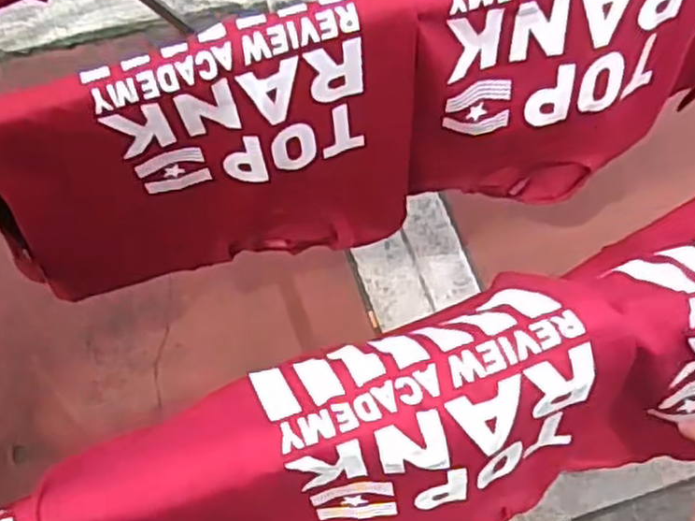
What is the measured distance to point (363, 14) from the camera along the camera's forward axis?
643 millimetres

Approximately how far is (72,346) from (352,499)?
0.787 metres

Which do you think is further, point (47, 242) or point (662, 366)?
point (47, 242)

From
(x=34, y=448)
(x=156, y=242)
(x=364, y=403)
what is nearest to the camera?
(x=364, y=403)

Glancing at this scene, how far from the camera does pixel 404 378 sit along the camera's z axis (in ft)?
1.741

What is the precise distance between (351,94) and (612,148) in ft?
1.109

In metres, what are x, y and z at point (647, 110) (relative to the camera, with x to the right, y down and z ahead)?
(0.323, -0.158, 0.836)

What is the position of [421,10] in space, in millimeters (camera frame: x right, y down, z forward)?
(61, -208, 651)

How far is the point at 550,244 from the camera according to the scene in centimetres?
142.9

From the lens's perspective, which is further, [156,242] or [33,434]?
[33,434]

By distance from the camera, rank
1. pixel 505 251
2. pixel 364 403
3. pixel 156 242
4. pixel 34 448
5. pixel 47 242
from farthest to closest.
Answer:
pixel 505 251 → pixel 34 448 → pixel 156 242 → pixel 47 242 → pixel 364 403

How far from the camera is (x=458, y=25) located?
69.3 centimetres

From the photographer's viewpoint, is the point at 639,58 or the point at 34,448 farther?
the point at 34,448

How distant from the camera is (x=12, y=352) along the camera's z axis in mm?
1192

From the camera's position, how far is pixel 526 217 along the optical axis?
142.3 cm

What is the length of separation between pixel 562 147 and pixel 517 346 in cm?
36.9

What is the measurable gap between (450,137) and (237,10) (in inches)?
34.93

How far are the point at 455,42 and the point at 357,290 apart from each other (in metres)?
0.676

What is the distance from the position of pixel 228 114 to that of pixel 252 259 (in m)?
0.638

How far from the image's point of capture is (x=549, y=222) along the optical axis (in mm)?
1426

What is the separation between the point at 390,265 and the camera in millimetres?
1345

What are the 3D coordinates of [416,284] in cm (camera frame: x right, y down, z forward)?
(12.1, 4.7, 133.0)

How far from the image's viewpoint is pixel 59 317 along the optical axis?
123.7cm
